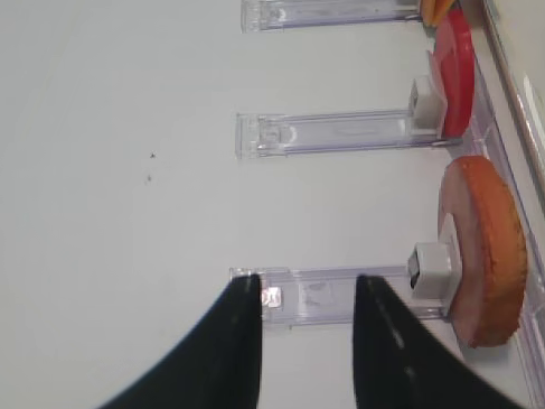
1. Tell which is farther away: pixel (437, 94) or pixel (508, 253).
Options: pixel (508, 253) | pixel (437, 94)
pixel (437, 94)
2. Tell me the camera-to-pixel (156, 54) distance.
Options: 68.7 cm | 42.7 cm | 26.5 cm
42.7 cm
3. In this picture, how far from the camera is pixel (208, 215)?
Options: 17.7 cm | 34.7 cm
34.7 cm
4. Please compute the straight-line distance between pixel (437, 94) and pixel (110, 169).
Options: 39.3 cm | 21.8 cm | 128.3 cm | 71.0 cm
21.8 cm
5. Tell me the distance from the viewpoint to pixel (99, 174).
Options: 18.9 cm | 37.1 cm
37.1 cm
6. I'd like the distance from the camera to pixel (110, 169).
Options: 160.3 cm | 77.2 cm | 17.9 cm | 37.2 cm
37.2 cm
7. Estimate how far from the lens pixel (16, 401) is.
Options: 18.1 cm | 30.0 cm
30.0 cm
